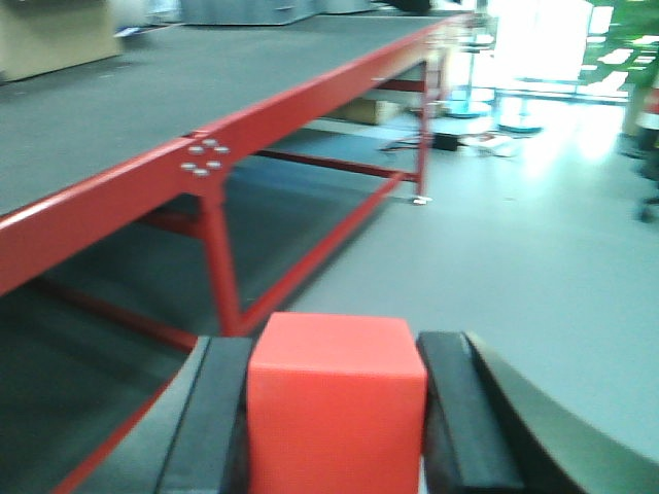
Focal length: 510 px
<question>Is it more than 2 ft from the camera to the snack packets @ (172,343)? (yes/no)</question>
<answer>I don't see the snack packets anywhere in the frame.</answer>
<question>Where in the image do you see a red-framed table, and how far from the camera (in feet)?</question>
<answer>(125,197), 3 ft</answer>
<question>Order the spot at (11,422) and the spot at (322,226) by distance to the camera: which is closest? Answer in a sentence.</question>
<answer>The spot at (11,422) is the nearer one.</answer>
